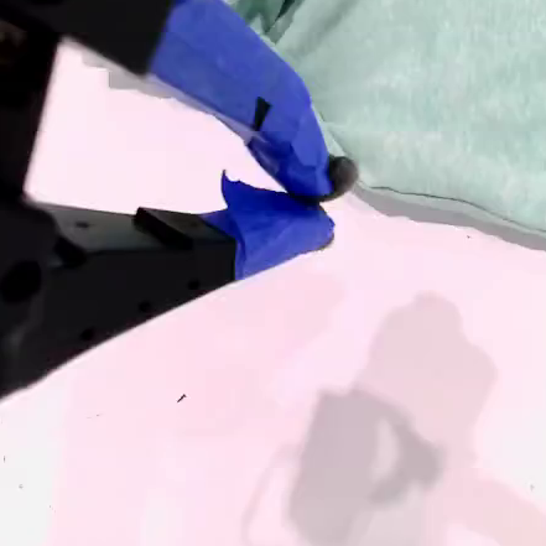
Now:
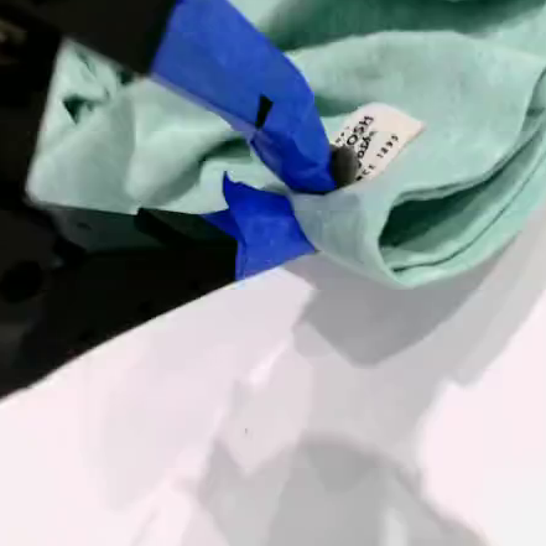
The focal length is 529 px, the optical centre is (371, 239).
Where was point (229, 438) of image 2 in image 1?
[433, 292]
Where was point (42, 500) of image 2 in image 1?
[271, 342]
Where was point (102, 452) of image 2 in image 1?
[317, 305]
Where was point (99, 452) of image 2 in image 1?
[314, 305]
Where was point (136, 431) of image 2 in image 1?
[345, 288]
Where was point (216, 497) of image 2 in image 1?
[429, 336]
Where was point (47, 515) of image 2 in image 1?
[278, 353]
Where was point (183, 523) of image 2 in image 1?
[403, 355]
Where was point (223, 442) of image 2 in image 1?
[428, 295]
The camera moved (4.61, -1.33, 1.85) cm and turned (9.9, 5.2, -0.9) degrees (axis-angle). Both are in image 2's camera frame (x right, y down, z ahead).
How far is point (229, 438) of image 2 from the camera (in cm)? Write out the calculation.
Match in image 1: (433, 292)
Lens distortion: too large to triangulate
Depth ≈ 15.8 cm
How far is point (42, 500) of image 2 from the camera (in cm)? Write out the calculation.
Match in image 1: (271, 342)
Lens distortion: too large to triangulate
Depth ≈ 17.3 cm
